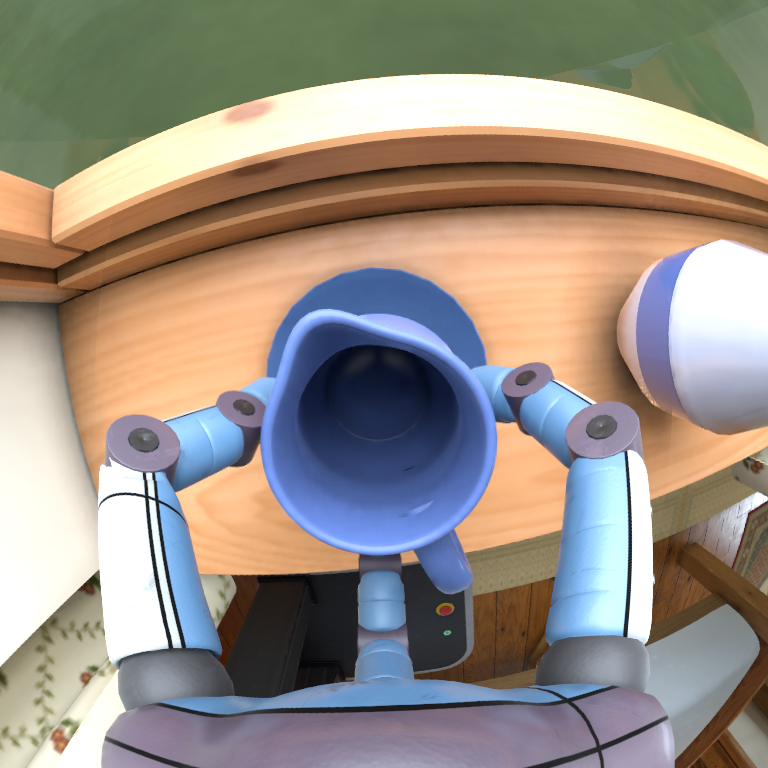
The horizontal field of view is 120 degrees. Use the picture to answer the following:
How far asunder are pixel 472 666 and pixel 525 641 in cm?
24.0

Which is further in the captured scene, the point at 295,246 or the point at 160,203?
the point at 295,246

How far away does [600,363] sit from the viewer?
0.742 ft

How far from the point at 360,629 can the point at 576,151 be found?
0.244 meters

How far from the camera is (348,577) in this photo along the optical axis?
807 millimetres

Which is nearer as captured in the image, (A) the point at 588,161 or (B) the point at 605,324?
(A) the point at 588,161

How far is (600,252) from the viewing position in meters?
0.215

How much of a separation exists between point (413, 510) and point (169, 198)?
7.07 inches

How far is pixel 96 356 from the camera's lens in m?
0.219

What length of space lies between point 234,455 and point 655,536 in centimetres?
161.4

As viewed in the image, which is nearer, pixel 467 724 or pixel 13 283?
pixel 467 724

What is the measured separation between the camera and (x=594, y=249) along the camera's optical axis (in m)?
0.215

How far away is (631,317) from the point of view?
0.586 feet

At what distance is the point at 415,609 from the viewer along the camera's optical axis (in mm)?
826

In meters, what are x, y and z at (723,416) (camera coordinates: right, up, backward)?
(0.168, -0.016, -0.127)

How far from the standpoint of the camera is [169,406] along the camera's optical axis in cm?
22.5

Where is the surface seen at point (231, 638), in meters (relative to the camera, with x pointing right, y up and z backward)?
(-0.605, -1.010, -1.128)

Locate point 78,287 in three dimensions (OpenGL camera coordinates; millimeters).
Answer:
(-224, 71, -197)

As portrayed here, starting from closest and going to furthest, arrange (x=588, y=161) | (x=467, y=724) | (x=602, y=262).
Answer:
(x=467, y=724), (x=588, y=161), (x=602, y=262)

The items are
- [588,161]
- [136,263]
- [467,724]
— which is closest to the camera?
[467,724]

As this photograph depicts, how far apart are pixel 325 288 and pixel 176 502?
159mm

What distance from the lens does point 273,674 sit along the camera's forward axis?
1.621ft

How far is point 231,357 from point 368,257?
0.107 metres
